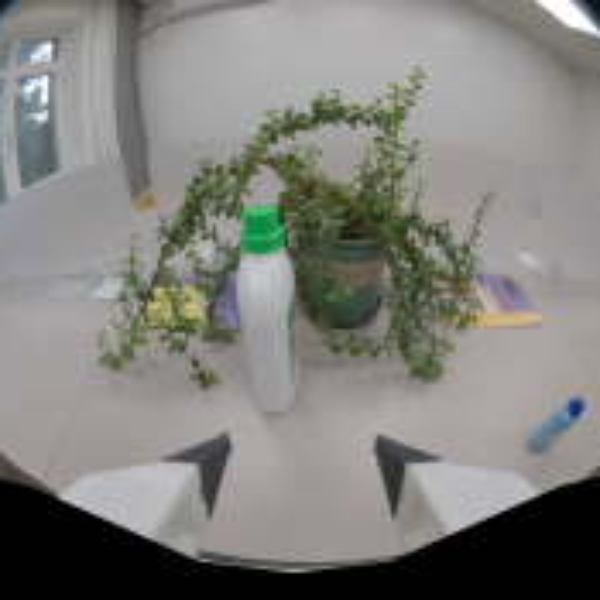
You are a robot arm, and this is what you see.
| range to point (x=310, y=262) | 38.6 centimetres |
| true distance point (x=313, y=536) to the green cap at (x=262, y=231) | 32.2 centimetres |
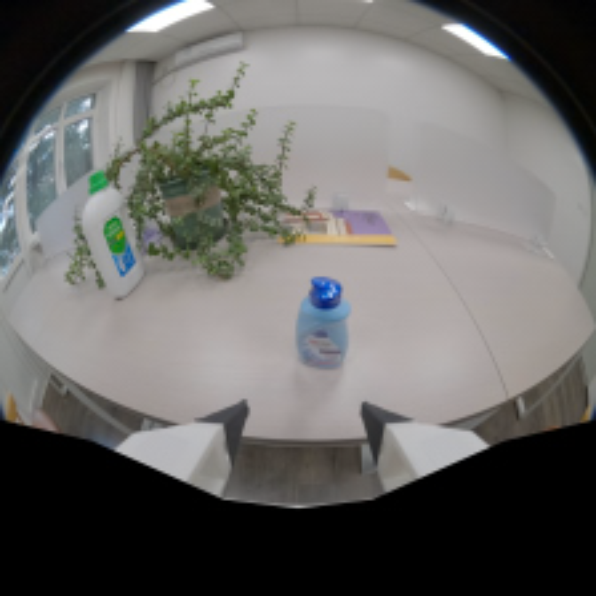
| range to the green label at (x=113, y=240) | 31.0 centimetres |
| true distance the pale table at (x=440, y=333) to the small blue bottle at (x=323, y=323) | 19.4 centimetres |
